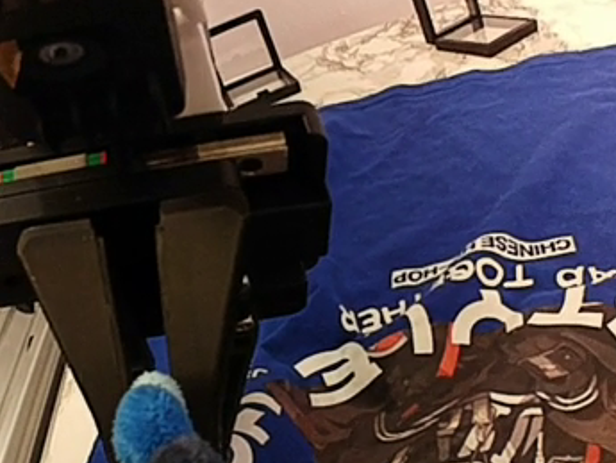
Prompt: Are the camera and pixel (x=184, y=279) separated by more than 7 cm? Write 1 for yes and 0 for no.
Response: 1

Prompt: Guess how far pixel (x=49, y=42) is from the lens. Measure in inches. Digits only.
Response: 3.2

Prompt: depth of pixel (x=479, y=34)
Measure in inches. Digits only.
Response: 20.1

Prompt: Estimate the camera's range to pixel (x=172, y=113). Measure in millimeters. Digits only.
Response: 115

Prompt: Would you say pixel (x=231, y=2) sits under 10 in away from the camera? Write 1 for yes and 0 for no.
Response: 0

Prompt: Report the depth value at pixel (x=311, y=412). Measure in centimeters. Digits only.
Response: 23.4

